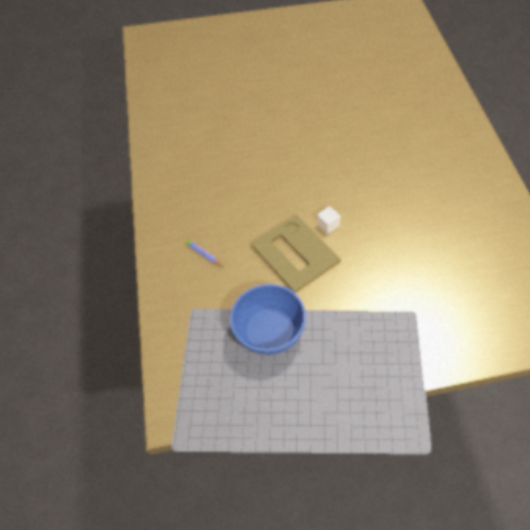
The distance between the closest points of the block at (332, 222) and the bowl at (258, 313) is 0.165 m.
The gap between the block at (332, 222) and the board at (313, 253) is 0.020 m.
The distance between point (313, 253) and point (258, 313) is 0.151 m.
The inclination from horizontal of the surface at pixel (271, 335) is 0 degrees.
